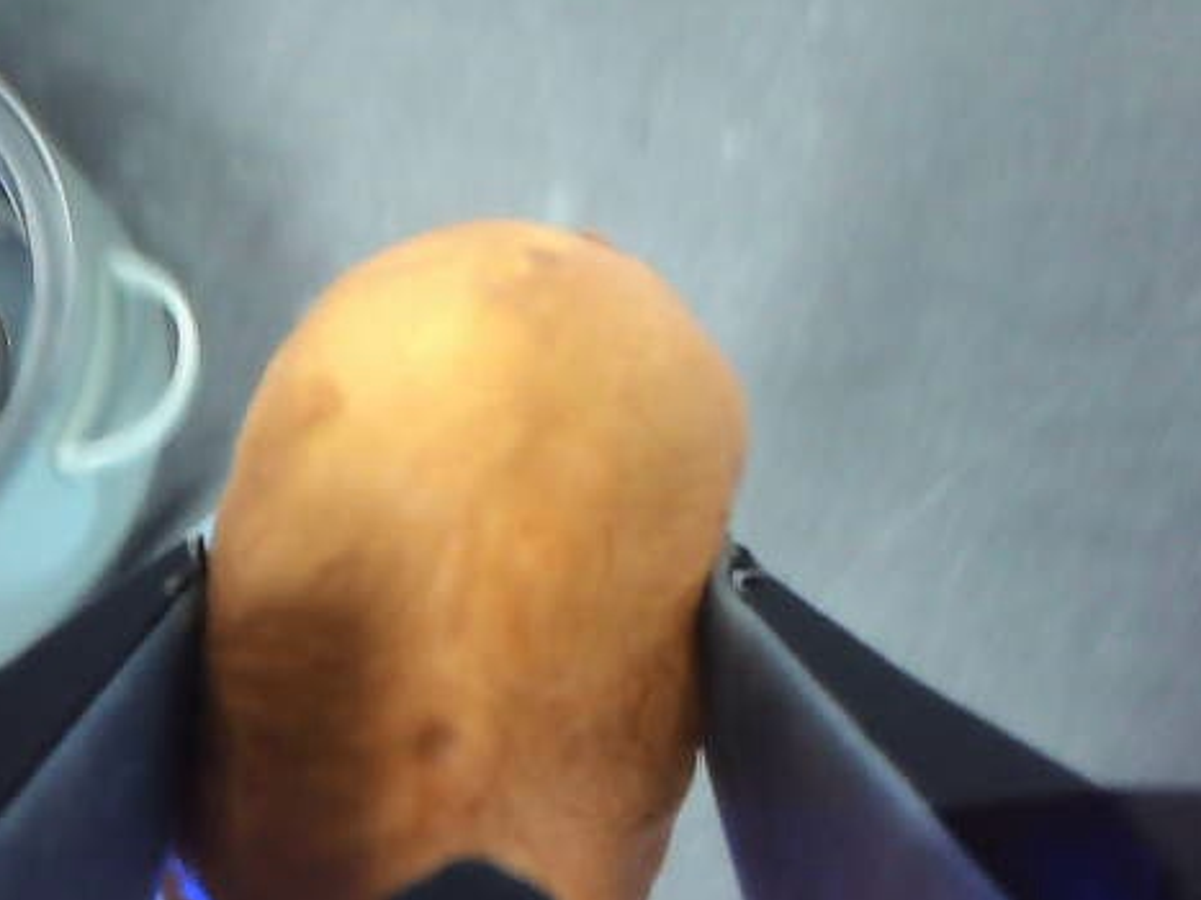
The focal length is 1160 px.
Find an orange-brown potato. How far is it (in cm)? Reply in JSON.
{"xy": [487, 471], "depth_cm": 9.8}
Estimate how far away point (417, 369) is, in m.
0.10
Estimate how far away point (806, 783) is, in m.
0.10
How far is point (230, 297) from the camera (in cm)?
50.0
